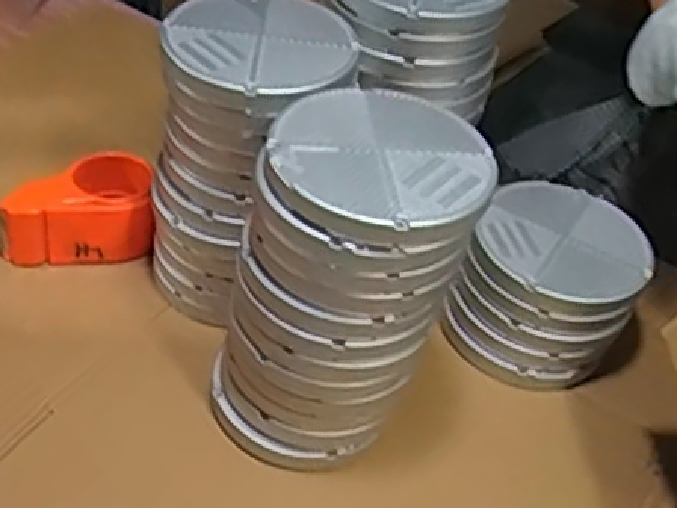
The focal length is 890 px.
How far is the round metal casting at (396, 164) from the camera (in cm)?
54.6
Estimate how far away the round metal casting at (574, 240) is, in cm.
70.5
